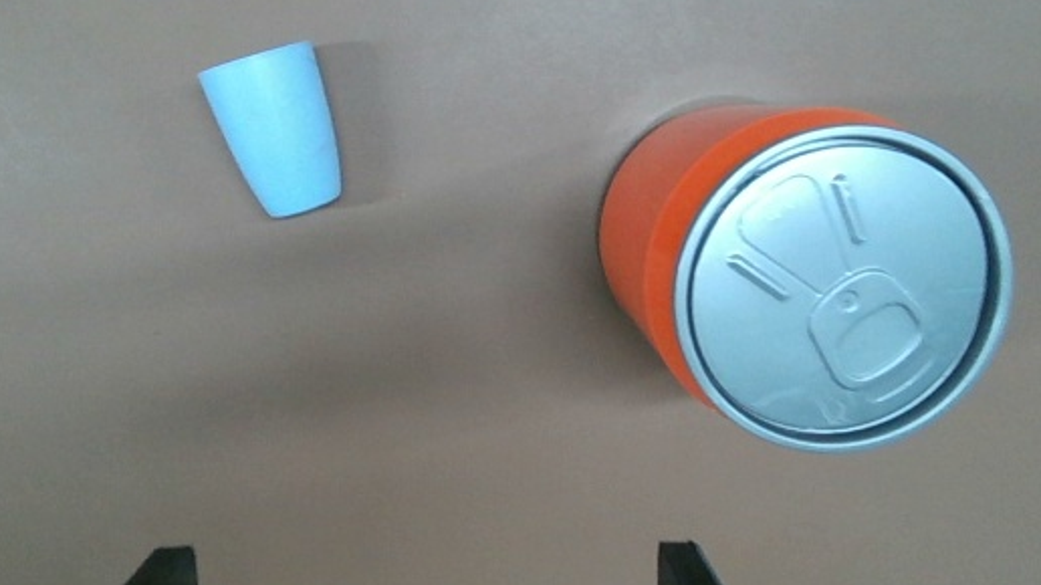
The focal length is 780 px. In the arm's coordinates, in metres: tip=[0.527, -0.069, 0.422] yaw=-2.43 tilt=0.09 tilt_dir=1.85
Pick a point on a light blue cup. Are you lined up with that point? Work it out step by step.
Light blue cup: at (267, 97)
Where the gripper would land: (482, 237)
Offset right in the image ≈ -0.135 m
Offset up in the image ≈ 0.103 m
Image right, in the arm's axes = (cos(yaw), sin(yaw)) = (cos(-2.43), sin(-2.43)) = (-0.757, -0.653)
Image up, in the arm's axes = (-sin(yaw), cos(yaw)) = (0.653, -0.757)
Move = offset right × image right + offset up × image up = -0.135 × (-0.757, -0.653) + 0.103 × (0.653, -0.757) = (0.169, 0.010) m
Target = tip + move = (0.527, -0.069) + (0.169, 0.010) = (0.696, -0.059) m
Length of the move = √(0.169² + 0.010²) = 0.169 m
Lined up (within 0.02 m)? 0.169 ≥ 0.02, so no
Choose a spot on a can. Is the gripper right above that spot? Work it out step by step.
Can: at (810, 263)
Where the gripper would land: (482, 237)
Offset right in the image ≈ 0.165 m
Offset up in the image ≈ 0.018 m (as if seen from straight overhead; perspective puts the point's pixel below the landing spot)
Image right, in the arm's axes = (cos(yaw), sin(yaw)) = (cos(-2.43), sin(-2.43)) = (-0.757, -0.653)
Image up, in the arm's axes = (-sin(yaw), cos(yaw)) = (0.653, -0.757)
Move = offset right × image right + offset up × image up = 0.165 × (-0.757, -0.653) + 0.018 × (0.653, -0.757) = (-0.113, -0.121) m
Target = tip + move = (0.527, -0.069) + (-0.113, -0.121) = (0.414, -0.190) m
Length of the move = √((-0.113)² + (-0.121)²) = 0.166 m
Lined up (within 0.02 m)? 0.166 ≥ 0.02, so no
